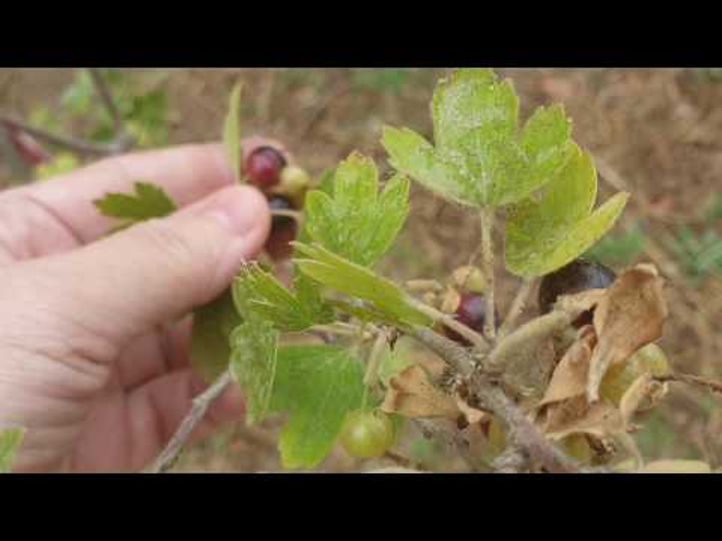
Query: Do you think the green leaf at (482, 143) or the withered leaf at (626, 320) is closer to the camera? Use a full sentence.
Result: Of the green leaf at (482, 143) and the withered leaf at (626, 320), the one in front from the camera's view is the withered leaf.
Query: What is the distance between the camera and the spot at (370, 214)? Use a full sentence.
Result: The scene depth at the spot at (370, 214) is 203 millimetres.
Query: Compute the norm of the vector from the small round fruit at (573, 284) to the withered leaf at (626, 320). Use a full sentence.
Result: The distance from the small round fruit at (573, 284) to the withered leaf at (626, 320) is 23 millimetres.
Query: Has the small round fruit at (573, 284) got more than 90 millimetres of space between it and the camera?
Result: yep
